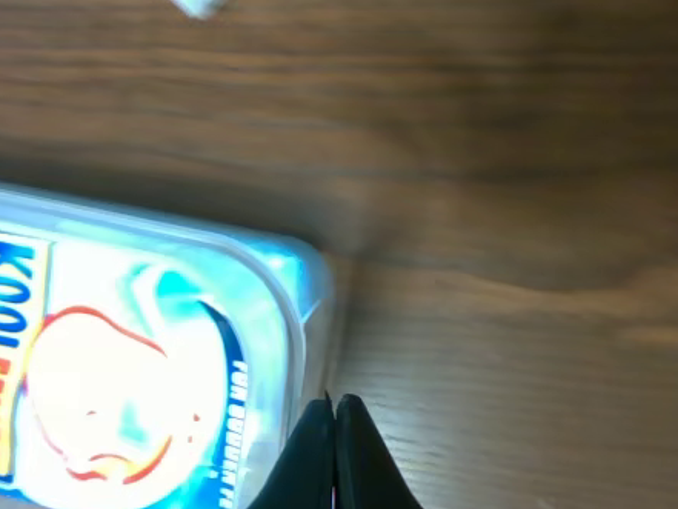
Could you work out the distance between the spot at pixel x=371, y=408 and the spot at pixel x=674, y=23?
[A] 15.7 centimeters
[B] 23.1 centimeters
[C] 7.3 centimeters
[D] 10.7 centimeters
A
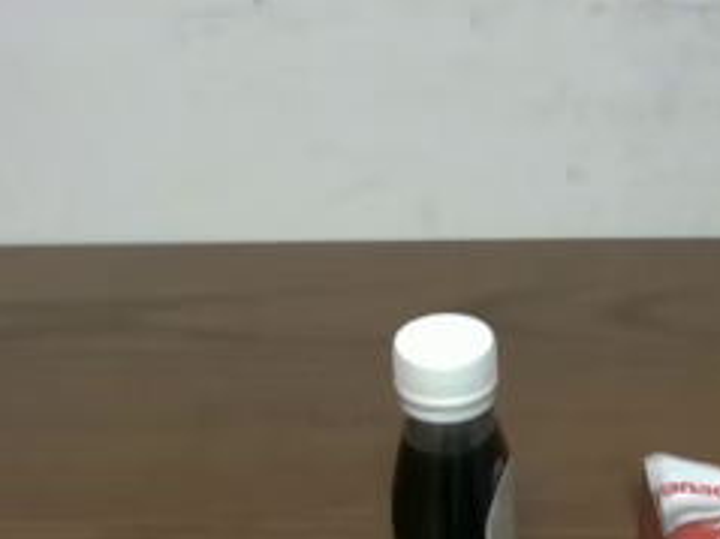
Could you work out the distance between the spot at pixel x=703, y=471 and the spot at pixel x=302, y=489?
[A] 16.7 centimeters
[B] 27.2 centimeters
A
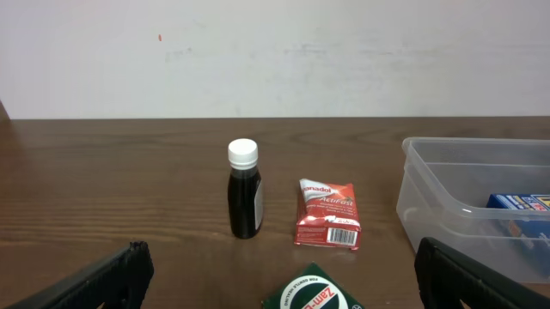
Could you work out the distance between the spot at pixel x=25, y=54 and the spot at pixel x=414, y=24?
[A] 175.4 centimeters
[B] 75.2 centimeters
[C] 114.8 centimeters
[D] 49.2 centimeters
B
